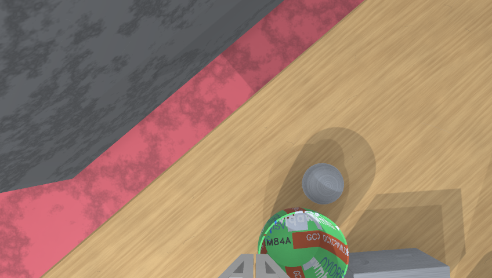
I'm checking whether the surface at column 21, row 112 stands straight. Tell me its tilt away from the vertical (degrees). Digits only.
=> 0
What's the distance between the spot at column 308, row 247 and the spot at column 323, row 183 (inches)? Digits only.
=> 3
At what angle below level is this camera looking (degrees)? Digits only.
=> 88
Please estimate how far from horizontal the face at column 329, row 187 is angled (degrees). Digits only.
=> 8
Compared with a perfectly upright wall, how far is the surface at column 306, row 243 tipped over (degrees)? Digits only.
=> 90
